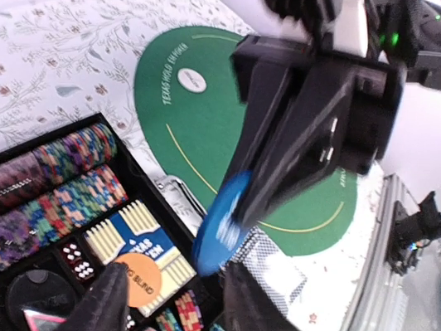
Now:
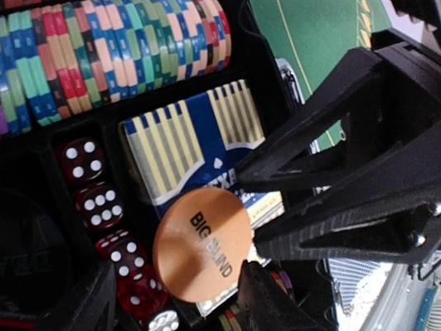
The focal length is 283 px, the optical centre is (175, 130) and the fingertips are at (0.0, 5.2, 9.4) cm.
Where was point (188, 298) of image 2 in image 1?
[131, 304]
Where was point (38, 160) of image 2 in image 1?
[53, 255]
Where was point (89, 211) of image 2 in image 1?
[78, 271]
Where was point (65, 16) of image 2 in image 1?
[49, 199]
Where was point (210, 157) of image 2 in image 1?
[127, 240]
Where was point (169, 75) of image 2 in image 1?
[98, 211]
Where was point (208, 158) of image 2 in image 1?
[126, 240]
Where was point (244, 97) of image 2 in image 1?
[141, 208]
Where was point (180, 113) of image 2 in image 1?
[107, 224]
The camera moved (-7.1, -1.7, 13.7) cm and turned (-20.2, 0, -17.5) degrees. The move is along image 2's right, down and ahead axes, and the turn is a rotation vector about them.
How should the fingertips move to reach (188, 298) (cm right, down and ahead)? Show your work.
In image 1: (131, 304)
Lens distortion: too large to triangulate
Depth by eye ≈ 9.8 cm
Right of the camera ≈ 0.5 cm
Down from the camera ≈ 6.6 cm
Offset = (right, down, depth) - fingertips = (0.5, 6.6, 9.8) - (0.0, 5.2, 9.4) = (0.5, 1.4, 0.4) cm
Between the fingers? maybe
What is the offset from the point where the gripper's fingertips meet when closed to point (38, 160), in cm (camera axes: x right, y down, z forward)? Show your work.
In image 1: (53, 255)
Lens distortion: too large to triangulate
Depth by eye ≈ 8.7 cm
Right of the camera ≈ -4.6 cm
Down from the camera ≈ 1.0 cm
Offset = (right, down, depth) - fingertips = (-4.6, 1.0, 8.7) - (0.0, 5.2, 9.4) = (-4.6, -4.2, -0.7) cm
Between the fingers? no
